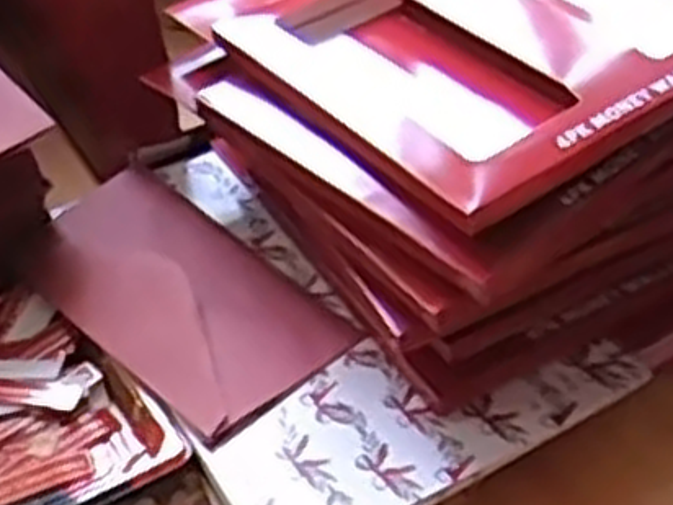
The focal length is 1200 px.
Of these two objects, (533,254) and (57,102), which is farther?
(57,102)

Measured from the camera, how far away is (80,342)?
0.569 metres

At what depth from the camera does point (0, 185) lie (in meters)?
0.599

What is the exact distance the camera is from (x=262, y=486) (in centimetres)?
48.0

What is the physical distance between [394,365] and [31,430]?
0.539 feet

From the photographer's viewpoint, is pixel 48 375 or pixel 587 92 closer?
pixel 587 92

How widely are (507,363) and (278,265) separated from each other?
13.0 cm

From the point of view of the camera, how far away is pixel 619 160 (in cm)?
47.9

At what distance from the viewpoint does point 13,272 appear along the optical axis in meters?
0.591

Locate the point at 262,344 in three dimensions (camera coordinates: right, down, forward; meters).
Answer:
(-0.033, 0.041, 0.535)

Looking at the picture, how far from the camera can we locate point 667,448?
50.8 cm

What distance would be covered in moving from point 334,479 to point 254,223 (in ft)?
0.567

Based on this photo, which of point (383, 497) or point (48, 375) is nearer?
point (383, 497)

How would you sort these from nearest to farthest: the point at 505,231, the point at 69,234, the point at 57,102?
the point at 505,231 → the point at 69,234 → the point at 57,102

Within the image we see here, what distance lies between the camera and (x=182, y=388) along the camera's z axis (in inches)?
20.38

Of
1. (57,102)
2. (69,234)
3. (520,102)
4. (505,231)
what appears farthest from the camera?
(57,102)

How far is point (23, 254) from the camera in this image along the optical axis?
59.5cm

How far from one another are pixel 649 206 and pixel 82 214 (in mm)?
287

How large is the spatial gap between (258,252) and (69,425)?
0.416 ft

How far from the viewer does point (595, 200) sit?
18.88 inches

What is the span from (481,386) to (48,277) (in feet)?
0.721

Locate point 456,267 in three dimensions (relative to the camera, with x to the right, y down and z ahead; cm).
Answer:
(4.5, 0.5, 45.4)

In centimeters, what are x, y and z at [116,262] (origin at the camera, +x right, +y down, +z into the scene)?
(-10.6, 0.5, 57.8)
